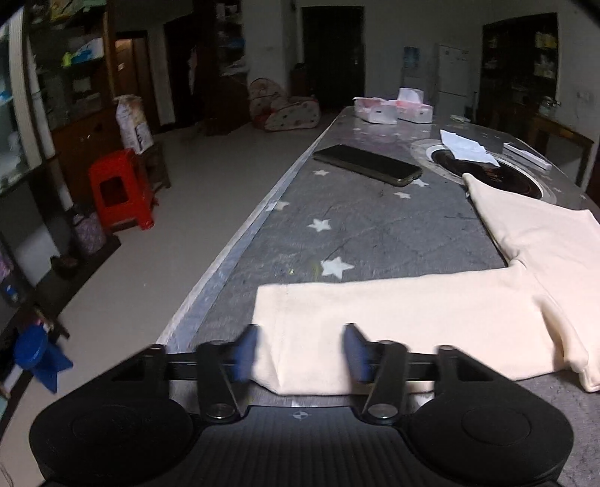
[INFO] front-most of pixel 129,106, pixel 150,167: Pixel 129,106.
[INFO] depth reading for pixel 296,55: 358 cm.
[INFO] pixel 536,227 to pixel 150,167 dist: 226 cm.
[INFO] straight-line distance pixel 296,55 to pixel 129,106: 336 cm.
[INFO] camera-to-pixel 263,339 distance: 16 cm.
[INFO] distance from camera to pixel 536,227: 26 cm.
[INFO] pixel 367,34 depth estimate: 330 cm.
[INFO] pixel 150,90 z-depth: 354 cm.
